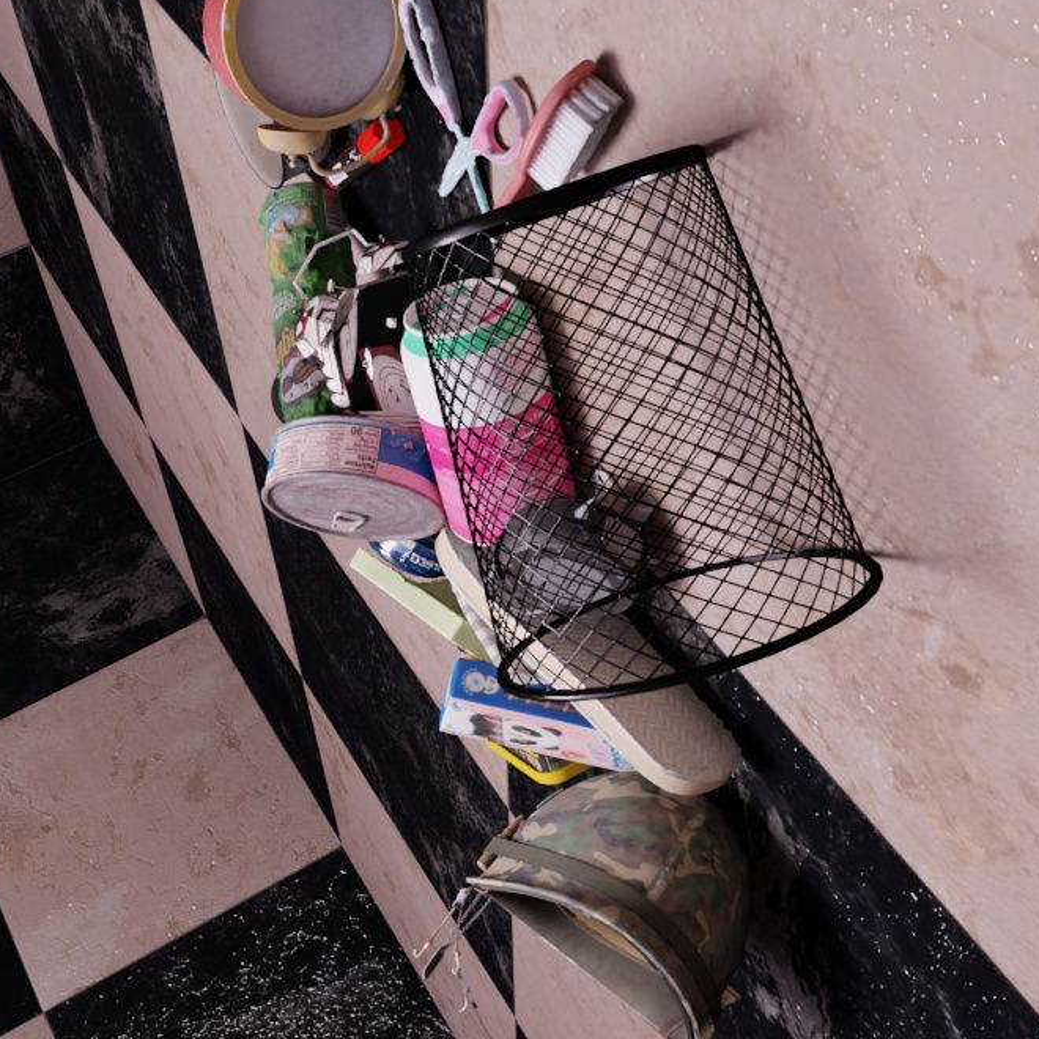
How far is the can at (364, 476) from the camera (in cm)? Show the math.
Edge pixels: (260, 492), (439, 492)
Real size across the view ≈ 12.6 cm
Size in pixels = 439 - 260 = 179 px
Focal length ≈ 1440 px
Distance from the camera = focal length × real size / size in pixels = 1440 × 12.6 / 179 = 101.4 cm
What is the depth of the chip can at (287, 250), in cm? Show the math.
Edge pixels: (302, 177), (318, 415)
Real size across the view ≈ 18.2 cm
Size in pixels = √((318 - 302)² + (415 - 177)²) = 239 px
Distance from the camera = focal length × real size / size in pixels = 1440 × 18.2 / 239 = 109.7 cm
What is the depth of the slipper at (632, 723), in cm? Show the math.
Edge pixels: (438, 539), (725, 781)
Real size across the view ≈ 25.4 cm
Size in pixels = √((725 - 438)² + (781 - 539)²) = 375 px
Distance from the camera = focal length × real size / size in pixels = 1440 × 25.4 / 375 = 97.5 cm
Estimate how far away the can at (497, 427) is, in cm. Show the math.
Edge pixels: (428, 291), (499, 537)
Real size across the view ≈ 16.6 cm
Size in pixels = √((499 - 428)² + (537 - 291)²) = 256 px
Distance from the camera = focal length × real size / size in pixels = 1440 × 16.6 / 256 = 93.4 cm
